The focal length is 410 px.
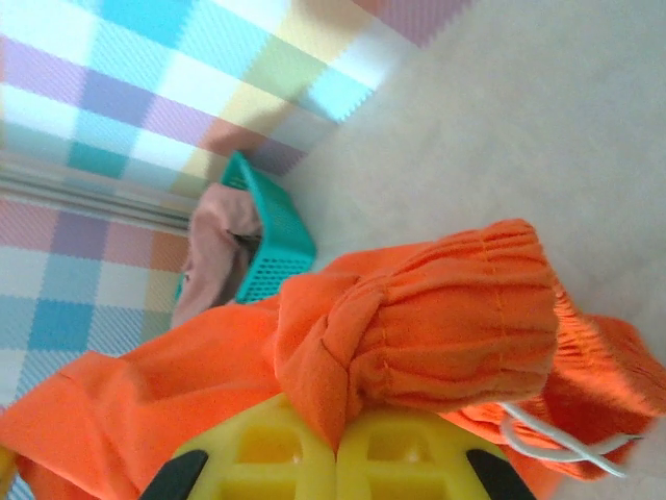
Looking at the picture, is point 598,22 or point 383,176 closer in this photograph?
point 598,22

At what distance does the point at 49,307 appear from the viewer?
0.712 m

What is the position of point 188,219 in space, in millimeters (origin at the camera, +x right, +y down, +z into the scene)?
(-305, -70, 895)

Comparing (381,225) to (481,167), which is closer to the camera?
(481,167)

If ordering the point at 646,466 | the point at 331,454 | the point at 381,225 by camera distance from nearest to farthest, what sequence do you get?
the point at 331,454 → the point at 646,466 → the point at 381,225

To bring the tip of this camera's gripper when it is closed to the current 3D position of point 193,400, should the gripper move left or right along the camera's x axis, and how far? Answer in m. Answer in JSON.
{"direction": "left", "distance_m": 0.072}

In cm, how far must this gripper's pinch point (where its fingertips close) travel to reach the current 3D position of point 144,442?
16.8

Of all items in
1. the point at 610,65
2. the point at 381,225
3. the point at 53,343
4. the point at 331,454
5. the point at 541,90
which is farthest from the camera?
the point at 53,343

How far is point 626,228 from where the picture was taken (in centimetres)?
28.7

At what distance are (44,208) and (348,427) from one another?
0.882 m

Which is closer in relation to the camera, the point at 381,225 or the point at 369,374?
the point at 369,374

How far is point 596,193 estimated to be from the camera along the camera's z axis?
0.309m

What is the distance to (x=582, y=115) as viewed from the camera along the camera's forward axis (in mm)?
329

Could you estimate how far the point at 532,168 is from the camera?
1.169 ft

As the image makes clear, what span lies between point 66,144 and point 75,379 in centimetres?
54.1

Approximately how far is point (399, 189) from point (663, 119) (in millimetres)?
259

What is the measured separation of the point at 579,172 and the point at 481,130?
11.5 cm

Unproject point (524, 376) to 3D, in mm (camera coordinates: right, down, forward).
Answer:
(41, 26, 85)

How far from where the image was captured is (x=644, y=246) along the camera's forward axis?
0.908ft

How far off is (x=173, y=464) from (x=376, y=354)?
0.128ft

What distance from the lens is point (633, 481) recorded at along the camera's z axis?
0.258 meters

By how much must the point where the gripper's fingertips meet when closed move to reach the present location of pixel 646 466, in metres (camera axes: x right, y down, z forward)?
(0.198, 0.099, 0.161)

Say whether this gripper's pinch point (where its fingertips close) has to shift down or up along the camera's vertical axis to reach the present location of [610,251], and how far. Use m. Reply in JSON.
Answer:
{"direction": "up", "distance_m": 0.035}

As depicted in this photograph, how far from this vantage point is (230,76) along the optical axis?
547mm

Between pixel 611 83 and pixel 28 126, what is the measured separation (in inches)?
29.33

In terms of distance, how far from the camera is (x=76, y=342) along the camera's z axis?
718 millimetres

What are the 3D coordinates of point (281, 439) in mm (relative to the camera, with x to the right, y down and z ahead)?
(-8, 33, 71)
